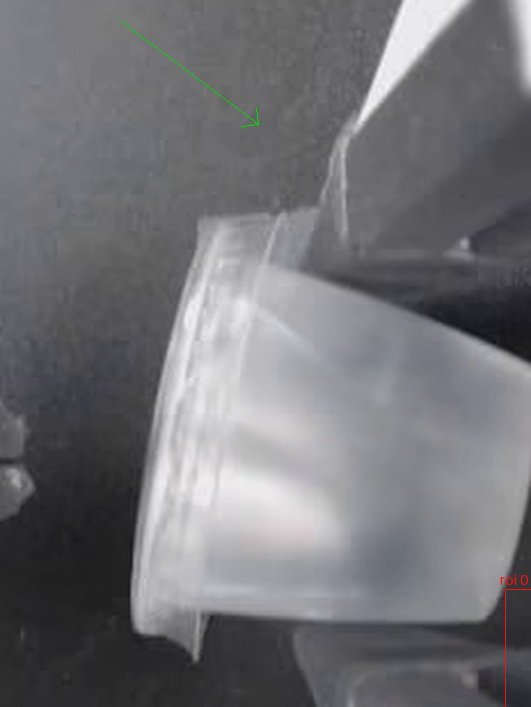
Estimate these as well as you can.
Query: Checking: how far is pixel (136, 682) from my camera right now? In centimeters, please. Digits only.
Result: 15.3
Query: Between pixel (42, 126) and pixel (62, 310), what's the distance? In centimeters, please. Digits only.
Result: 2.2
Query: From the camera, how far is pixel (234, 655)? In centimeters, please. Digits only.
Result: 15.1
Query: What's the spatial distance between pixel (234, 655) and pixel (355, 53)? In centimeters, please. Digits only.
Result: 6.5
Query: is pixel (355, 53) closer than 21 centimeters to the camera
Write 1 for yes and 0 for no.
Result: 1
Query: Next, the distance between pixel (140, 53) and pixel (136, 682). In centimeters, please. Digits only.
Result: 6.9
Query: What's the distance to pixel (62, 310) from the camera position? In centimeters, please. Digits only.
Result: 16.3
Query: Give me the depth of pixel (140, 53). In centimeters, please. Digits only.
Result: 16.5
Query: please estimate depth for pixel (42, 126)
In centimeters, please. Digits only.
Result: 16.8
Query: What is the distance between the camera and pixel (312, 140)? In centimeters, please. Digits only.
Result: 15.7
